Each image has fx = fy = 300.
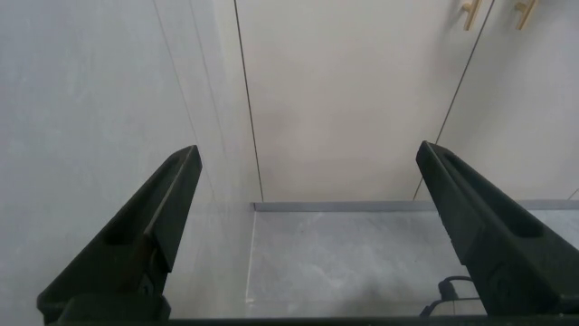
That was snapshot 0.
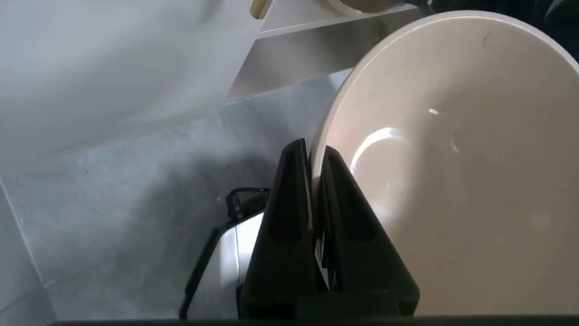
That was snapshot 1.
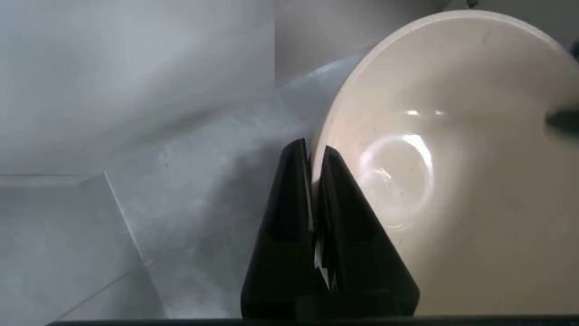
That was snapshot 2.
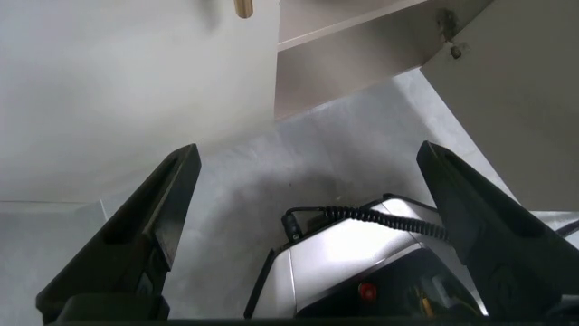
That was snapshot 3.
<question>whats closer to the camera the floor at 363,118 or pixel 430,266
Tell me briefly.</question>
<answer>Pixel 430,266, I think.</answer>
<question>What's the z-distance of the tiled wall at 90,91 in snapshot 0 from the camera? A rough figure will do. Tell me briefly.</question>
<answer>I'd say 175 millimeters.</answer>
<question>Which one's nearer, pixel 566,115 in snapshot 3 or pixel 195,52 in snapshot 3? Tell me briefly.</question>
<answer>Pixel 195,52 in snapshot 3, by the look of it.</answer>
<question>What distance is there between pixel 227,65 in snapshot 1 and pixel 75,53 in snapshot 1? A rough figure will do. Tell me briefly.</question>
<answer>180 millimeters or so.</answer>
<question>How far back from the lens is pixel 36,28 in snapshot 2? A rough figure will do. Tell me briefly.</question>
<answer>It's roughly 188 millimeters from the lens.</answer>
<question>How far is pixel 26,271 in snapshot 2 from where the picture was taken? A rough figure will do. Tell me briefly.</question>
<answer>I'd say 403 millimeters.</answer>
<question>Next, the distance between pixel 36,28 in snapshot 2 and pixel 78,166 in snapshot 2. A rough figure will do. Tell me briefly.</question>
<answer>They're about 367 millimeters apart.</answer>
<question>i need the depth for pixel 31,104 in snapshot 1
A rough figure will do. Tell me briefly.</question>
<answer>Around 272 millimeters.</answer>
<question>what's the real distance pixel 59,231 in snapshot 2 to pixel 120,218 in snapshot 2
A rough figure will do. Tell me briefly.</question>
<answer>About 186 millimeters apart.</answer>
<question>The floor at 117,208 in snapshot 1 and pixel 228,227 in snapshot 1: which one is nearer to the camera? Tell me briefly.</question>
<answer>I'd say pixel 228,227 in snapshot 1.</answer>
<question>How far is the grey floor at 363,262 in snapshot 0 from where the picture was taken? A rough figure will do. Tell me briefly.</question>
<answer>Maybe 781 millimeters.</answer>
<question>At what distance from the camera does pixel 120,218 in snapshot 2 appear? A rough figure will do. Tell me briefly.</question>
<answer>The camera is 676 millimeters from pixel 120,218 in snapshot 2.</answer>
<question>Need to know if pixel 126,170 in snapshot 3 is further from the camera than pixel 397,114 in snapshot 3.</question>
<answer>No.</answer>
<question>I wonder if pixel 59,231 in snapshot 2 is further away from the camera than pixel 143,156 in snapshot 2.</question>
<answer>No.</answer>
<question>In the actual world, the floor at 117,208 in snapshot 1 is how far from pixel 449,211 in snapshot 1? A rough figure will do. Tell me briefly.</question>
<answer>It's about 674 millimeters.</answer>
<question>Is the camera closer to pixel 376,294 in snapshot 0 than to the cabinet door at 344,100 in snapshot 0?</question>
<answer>No.</answer>
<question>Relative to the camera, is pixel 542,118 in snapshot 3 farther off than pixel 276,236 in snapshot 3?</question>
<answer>No.</answer>
